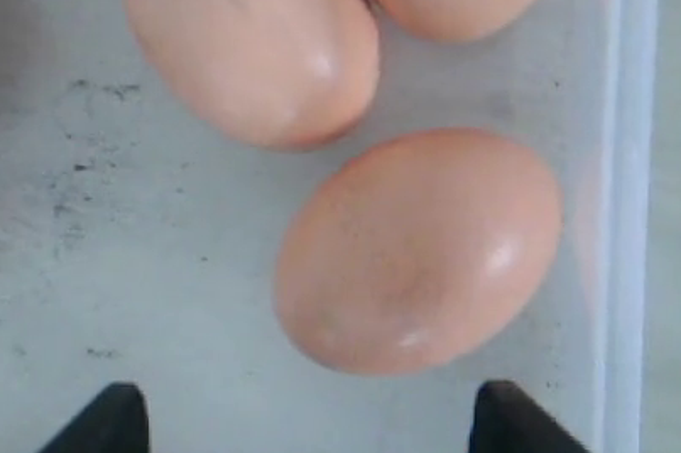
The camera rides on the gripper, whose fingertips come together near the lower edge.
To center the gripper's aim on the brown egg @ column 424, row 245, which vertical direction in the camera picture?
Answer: up
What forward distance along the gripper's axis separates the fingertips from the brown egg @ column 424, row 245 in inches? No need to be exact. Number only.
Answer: 1
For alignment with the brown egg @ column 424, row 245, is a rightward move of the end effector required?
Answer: yes
